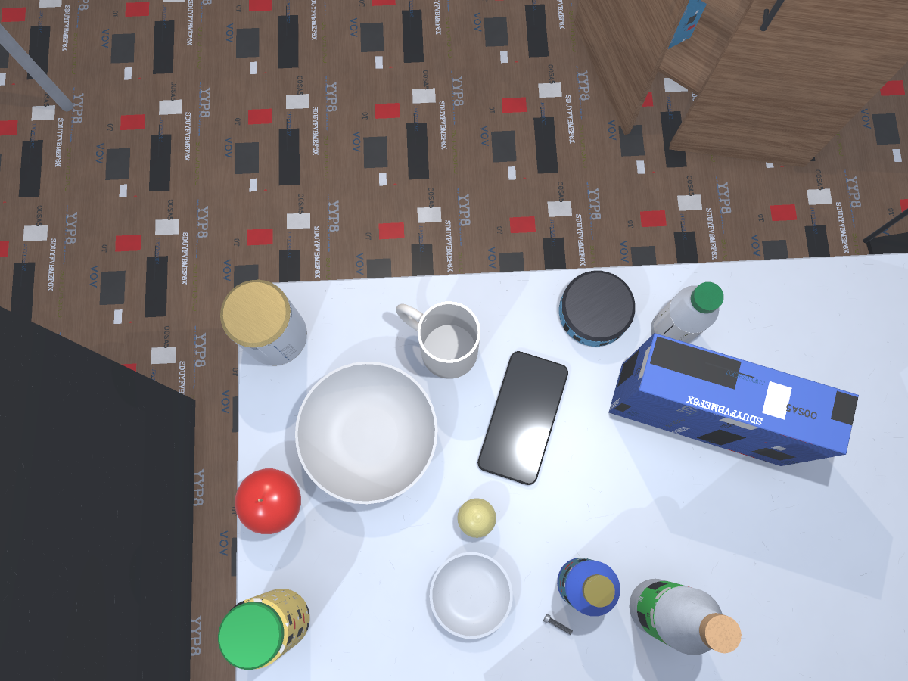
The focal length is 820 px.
In this photo, of the bottle seen at x=589, y=586 and the surface at x=218, y=340, the more distant one is the surface at x=218, y=340.
In this photo, of the box seen at x=733, y=403 and the surface at x=313, y=555, the more distant one is the surface at x=313, y=555.
In this photo, of the bolt seen at x=557, y=624 and the surface at x=388, y=219, the more distant one is the surface at x=388, y=219.
In this photo, of the surface at x=741, y=422 and the surface at x=159, y=670, the more distant one is the surface at x=159, y=670.
The camera's distance to the can seen at x=263, y=322 comes out to 34.1 inches.
From the lens, the surface at x=239, y=657 is about 29.9 inches away.
